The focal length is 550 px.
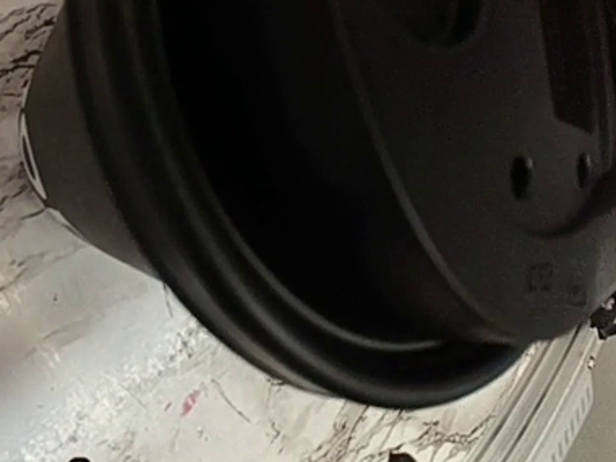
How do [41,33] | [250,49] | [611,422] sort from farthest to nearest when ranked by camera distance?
[611,422], [41,33], [250,49]

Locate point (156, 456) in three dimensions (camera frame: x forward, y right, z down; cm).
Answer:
(15.4, -4.5, 7.0)

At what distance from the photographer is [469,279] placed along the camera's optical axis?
4.2cm

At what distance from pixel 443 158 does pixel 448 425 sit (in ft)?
0.791

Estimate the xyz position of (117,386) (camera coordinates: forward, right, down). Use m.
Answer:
(0.145, -0.053, 0.045)

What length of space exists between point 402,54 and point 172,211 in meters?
0.020

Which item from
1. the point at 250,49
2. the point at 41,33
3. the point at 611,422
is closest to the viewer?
the point at 250,49

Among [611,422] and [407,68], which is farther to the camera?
[611,422]

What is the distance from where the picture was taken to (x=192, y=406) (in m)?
0.161

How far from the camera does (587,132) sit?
6.0 centimetres

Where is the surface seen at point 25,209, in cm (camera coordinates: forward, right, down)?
(12.8, -7.3, -0.5)

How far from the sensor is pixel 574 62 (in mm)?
60

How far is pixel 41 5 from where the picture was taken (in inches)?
5.01

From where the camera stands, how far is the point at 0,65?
0.398 feet

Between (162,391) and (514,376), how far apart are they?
216 mm

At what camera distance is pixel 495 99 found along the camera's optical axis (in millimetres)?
46

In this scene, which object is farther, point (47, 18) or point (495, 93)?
point (47, 18)

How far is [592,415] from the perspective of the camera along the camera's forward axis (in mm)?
400

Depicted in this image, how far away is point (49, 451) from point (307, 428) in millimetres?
93

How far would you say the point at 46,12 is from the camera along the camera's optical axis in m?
0.128

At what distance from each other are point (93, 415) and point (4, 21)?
0.112 metres

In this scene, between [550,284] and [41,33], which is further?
[41,33]
